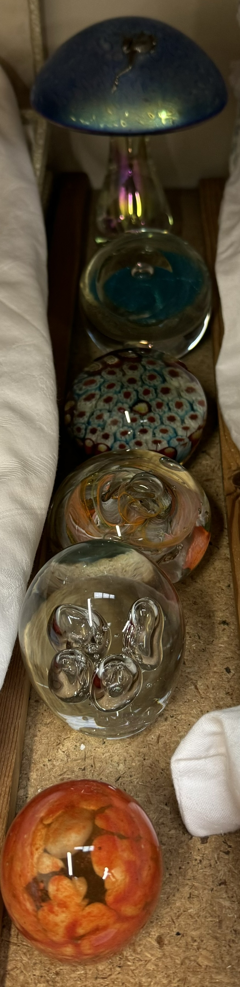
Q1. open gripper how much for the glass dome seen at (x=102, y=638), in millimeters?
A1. 67 millimeters.

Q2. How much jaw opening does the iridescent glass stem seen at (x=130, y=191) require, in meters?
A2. 0.04 meters.

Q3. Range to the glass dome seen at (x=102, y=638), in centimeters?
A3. 47 centimeters.

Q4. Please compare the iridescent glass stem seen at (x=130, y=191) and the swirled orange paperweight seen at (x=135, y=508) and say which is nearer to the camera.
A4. The swirled orange paperweight.

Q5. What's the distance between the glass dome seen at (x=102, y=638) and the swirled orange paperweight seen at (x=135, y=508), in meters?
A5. 0.07 meters.

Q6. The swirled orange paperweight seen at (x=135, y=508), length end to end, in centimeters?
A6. 7 centimeters.

